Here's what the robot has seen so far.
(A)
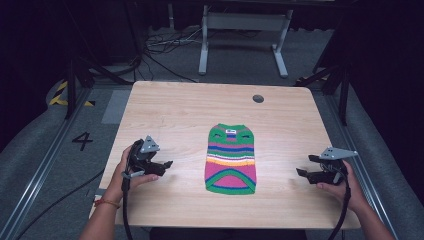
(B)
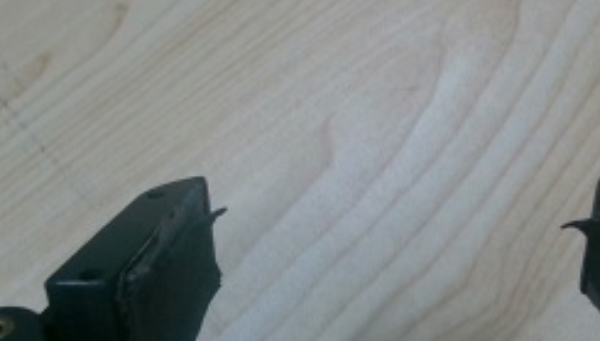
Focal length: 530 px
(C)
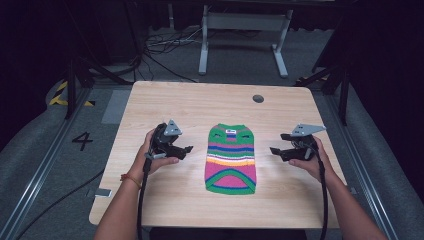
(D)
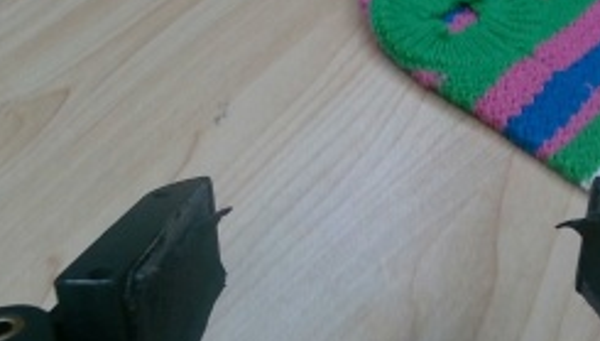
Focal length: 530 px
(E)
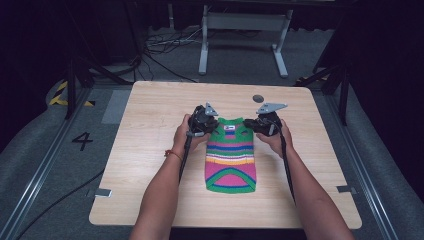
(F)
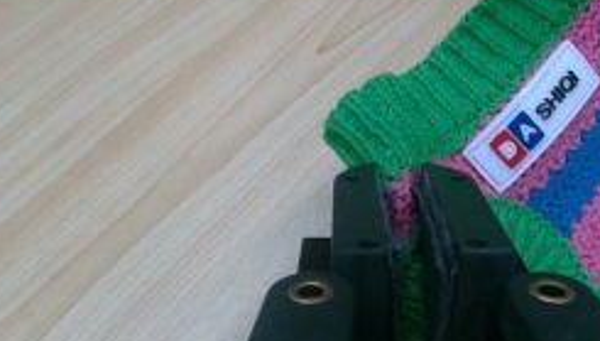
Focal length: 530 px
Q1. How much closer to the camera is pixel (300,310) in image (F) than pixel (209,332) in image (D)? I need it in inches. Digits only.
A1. 4

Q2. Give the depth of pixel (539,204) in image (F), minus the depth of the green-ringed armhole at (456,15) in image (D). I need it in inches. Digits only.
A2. -3

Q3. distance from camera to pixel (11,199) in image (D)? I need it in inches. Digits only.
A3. 8

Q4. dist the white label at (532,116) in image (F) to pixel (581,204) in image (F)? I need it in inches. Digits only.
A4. 1

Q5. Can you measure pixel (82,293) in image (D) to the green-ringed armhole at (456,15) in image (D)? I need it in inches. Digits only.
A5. 7

